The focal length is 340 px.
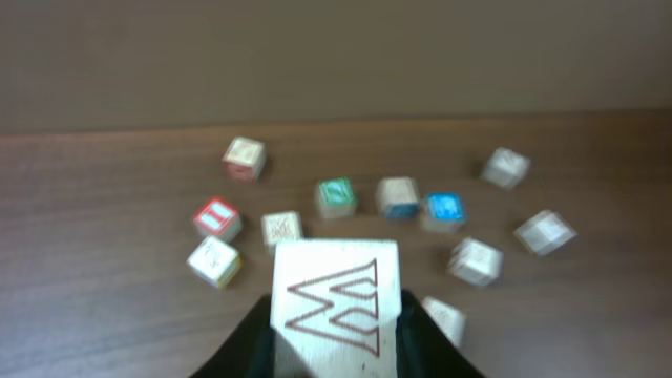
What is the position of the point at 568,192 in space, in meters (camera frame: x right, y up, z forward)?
(0.287, -0.003, 0.417)

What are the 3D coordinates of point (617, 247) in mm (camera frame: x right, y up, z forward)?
(321, -65, 383)

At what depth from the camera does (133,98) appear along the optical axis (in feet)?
1.179

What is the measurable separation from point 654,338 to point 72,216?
0.583 m

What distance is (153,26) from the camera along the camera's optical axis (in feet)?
0.979

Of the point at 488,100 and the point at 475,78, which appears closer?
the point at 475,78

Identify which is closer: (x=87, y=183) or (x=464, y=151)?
(x=87, y=183)

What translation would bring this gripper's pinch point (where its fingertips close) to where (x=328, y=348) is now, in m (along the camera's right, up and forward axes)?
(-0.001, -0.006, -0.011)

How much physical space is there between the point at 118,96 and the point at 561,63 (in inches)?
20.28

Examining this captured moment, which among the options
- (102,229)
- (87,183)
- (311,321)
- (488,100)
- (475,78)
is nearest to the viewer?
(311,321)

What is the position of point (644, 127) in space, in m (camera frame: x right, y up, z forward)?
(0.457, 0.093, 0.500)

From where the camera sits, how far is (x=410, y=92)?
1.383ft

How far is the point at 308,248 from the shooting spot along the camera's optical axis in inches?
3.68

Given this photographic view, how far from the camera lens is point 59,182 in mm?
349

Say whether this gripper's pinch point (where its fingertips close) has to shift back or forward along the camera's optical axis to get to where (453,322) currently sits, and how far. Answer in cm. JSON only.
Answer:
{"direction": "forward", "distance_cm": 19.2}

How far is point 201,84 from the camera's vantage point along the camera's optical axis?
35.9 centimetres

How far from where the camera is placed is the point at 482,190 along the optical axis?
1.327 feet

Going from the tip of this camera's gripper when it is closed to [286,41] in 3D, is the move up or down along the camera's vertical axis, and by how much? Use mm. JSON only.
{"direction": "up", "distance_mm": 179}

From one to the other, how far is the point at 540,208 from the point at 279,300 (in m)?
0.403

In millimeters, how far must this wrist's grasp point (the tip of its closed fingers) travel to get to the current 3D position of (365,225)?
269

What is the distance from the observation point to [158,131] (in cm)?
39.8

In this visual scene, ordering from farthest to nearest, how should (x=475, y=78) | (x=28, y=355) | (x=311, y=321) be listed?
(x=475, y=78) → (x=28, y=355) → (x=311, y=321)

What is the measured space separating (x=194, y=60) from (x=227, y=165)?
10.8cm

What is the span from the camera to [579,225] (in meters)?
0.393

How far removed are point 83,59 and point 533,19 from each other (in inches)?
17.72

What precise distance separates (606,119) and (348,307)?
590 mm

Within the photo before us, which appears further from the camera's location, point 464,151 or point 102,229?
point 464,151
